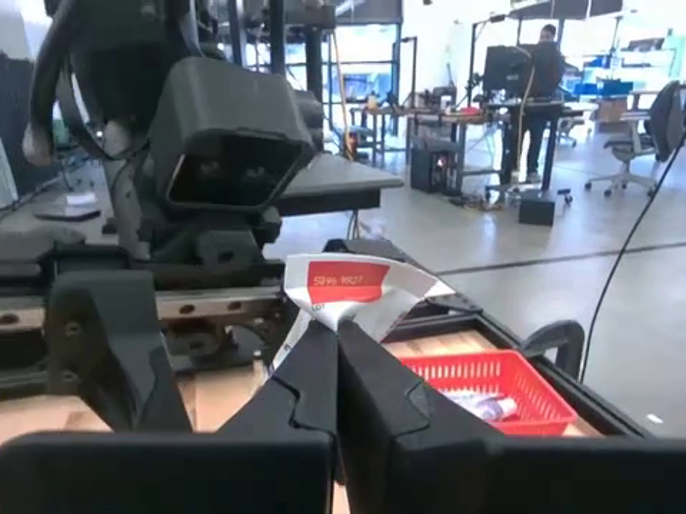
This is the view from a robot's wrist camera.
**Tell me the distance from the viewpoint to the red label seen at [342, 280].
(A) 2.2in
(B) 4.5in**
(B)

